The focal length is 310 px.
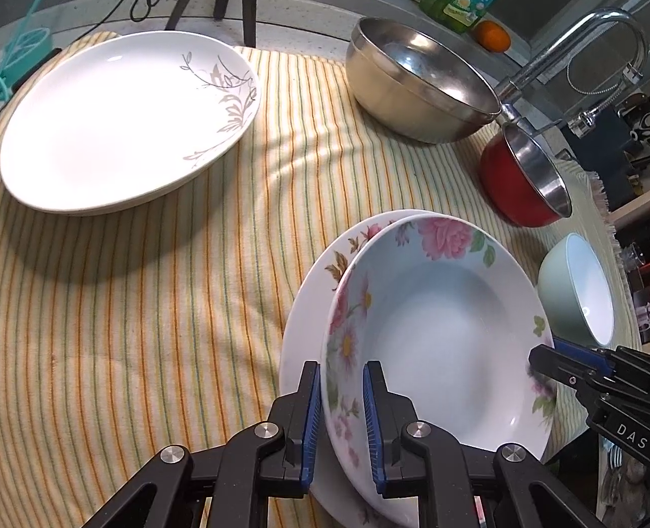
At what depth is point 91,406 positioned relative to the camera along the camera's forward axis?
0.10 m

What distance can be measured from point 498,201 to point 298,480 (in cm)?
27.4

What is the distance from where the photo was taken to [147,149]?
0.16 metres

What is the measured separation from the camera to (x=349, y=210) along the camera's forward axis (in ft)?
0.65

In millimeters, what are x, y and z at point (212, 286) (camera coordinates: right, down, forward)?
(-57, 10, 149)

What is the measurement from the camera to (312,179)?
0.20 m

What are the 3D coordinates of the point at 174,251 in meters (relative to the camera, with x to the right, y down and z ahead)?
(-0.078, -0.008, 0.147)

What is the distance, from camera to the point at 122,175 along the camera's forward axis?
14.9 centimetres

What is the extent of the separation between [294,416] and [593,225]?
579mm

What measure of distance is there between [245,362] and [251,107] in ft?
0.47

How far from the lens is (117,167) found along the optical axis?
15.0 centimetres

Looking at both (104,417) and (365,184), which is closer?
(104,417)

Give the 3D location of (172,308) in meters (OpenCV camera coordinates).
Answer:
(-0.074, 0.020, 0.136)

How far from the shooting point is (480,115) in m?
0.19

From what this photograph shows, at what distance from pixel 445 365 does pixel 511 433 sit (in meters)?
0.07

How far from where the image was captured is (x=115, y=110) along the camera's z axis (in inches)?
6.48

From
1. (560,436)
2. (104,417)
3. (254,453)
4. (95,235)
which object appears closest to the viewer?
(254,453)

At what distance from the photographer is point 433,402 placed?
15.5cm

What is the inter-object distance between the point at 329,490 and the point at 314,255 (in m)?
0.12

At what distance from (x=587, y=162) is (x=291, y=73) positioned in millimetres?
665

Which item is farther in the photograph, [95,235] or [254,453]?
[95,235]

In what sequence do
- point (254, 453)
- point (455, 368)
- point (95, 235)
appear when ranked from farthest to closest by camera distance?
point (455, 368) → point (95, 235) → point (254, 453)

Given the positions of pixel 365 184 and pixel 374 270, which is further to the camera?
pixel 365 184
